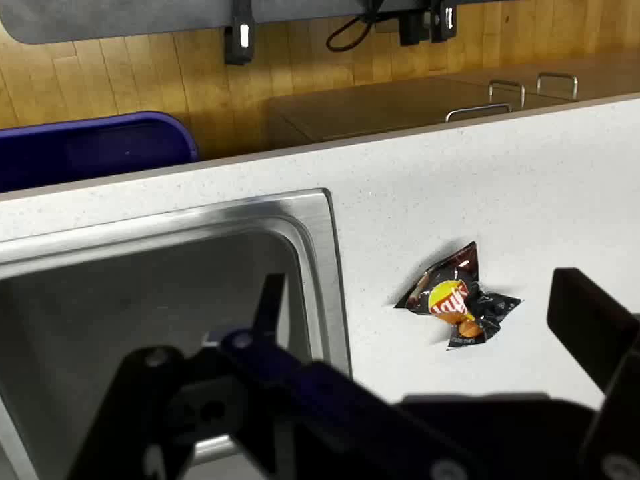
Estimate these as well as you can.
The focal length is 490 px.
1. farther from camera: the point at [201, 404] than the point at [33, 364]?
No
2. Can you estimate how far the point at [216, 232] is from the point at [201, 404]?
0.449 m
3. which is nearer, the point at [53, 157] or the point at [227, 213]
The point at [227, 213]
4. Looking at this photo, what's the depth of the point at [34, 63]?
1.196 m
5. how far away is the point at [481, 369] from the camera in this shot
0.719 m
6. From this vantage point, how far off is the point at [216, 232]?
0.546 m
